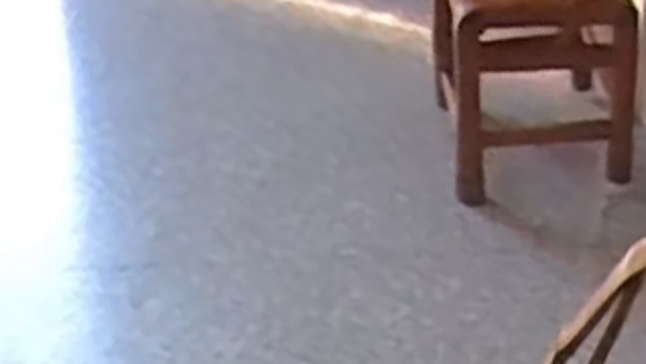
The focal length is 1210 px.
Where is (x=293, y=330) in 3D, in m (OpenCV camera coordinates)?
(-0.034, 0.177, 1.471)

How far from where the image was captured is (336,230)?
1.643 metres

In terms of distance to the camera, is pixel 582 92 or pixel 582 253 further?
pixel 582 92

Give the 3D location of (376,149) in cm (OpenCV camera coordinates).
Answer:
(8.0, -4.8, 180.5)

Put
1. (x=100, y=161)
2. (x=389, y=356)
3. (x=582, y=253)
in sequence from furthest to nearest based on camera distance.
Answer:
1. (x=100, y=161)
2. (x=582, y=253)
3. (x=389, y=356)

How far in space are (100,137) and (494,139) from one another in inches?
24.23

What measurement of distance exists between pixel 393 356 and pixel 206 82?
2.318 feet

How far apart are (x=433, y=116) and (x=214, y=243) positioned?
1.452 feet

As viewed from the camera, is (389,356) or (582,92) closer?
(389,356)

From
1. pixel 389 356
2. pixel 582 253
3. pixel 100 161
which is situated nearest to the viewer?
pixel 389 356

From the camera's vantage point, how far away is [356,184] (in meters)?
1.725

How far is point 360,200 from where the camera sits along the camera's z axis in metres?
1.691

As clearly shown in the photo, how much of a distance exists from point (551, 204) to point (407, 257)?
240 millimetres

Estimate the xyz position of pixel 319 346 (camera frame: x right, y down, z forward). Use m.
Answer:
(-0.002, 0.194, 1.450)

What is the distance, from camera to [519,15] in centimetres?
160.2

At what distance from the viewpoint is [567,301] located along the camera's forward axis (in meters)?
1.560

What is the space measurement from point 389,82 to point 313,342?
2.154 feet

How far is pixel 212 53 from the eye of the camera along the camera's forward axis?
6.772 ft

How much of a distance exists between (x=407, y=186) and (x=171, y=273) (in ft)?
1.157

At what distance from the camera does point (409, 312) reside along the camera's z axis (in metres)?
1.494

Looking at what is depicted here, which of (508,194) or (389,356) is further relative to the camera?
(508,194)

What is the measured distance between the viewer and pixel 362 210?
166.8cm

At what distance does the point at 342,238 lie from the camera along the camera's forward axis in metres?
1.625
